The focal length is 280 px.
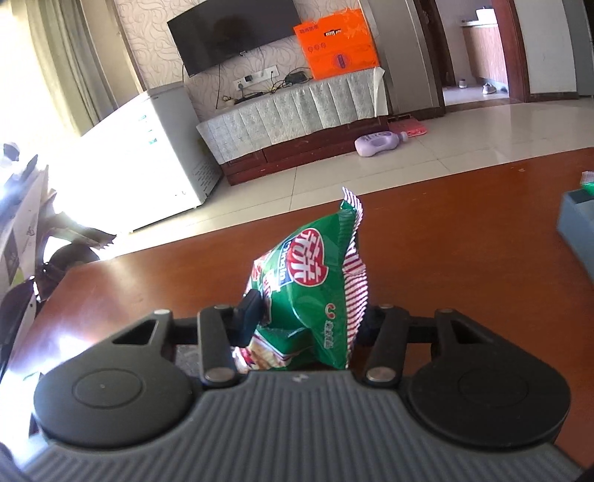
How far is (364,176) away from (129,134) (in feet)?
4.984

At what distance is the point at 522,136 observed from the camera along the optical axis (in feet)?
4.067

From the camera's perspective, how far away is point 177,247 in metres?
0.396

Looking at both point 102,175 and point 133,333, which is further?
point 102,175

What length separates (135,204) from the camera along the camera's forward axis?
5.973 feet

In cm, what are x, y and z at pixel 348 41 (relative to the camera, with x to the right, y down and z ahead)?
(26.2, -108.9, 130.9)

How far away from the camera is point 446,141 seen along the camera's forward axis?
4.806ft

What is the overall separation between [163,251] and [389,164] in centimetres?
132.1

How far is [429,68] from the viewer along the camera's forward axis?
166.7 cm

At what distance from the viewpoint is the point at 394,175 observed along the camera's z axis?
1.331m

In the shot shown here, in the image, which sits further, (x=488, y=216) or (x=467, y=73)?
(x=467, y=73)

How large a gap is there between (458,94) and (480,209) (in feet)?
9.517

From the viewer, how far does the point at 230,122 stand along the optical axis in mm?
1680

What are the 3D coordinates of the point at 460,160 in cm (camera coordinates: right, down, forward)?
(82.6, -35.7, 123.7)

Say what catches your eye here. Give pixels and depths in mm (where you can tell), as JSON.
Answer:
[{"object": "grey bin", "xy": [577, 230]}, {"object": "table", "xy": [445, 241], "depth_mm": 231}]

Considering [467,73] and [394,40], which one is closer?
[394,40]

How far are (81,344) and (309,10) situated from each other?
219.5 centimetres

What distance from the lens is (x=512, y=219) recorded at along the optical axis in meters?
0.216
